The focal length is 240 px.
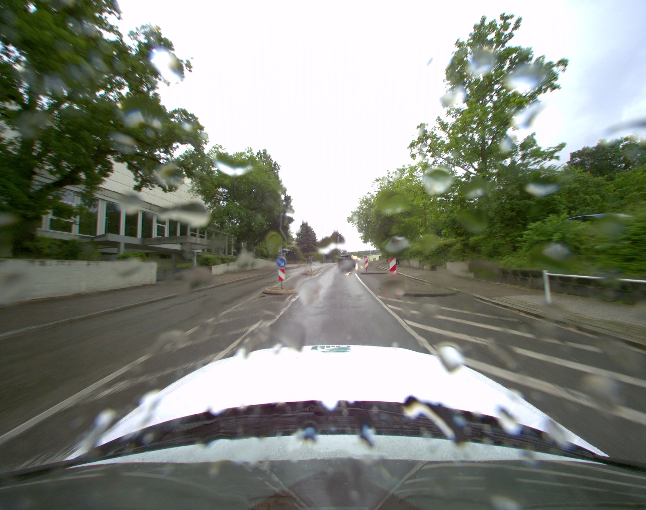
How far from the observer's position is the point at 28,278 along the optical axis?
8248 mm

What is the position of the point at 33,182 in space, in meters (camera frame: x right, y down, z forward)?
(-11.97, -2.88, 9.85)

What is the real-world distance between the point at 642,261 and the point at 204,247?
20573 mm

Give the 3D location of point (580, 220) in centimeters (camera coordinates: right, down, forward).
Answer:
(937, -123, 894)

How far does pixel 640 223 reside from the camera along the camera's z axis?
5824 mm

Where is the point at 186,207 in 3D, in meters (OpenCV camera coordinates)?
(-19.70, -6.44, 33.85)

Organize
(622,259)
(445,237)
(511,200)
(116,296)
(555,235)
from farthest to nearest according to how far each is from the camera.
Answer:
(445,237)
(511,200)
(116,296)
(555,235)
(622,259)

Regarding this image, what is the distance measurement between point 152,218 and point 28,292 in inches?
646

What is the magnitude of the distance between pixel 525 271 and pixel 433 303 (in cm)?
455

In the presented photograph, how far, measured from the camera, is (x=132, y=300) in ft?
28.0

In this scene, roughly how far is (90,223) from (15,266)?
60.2 feet

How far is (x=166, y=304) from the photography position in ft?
26.6

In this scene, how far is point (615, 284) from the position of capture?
6012mm

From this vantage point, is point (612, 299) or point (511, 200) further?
point (511, 200)

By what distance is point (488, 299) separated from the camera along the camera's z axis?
736 cm

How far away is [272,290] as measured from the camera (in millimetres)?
9926

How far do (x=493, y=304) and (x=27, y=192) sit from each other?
52.5 ft

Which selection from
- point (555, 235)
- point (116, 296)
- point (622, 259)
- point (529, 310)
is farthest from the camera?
point (116, 296)

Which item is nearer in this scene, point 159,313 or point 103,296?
point 159,313

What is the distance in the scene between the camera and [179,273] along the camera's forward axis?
66.2ft

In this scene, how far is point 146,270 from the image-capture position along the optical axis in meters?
13.1

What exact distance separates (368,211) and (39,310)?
35.1m
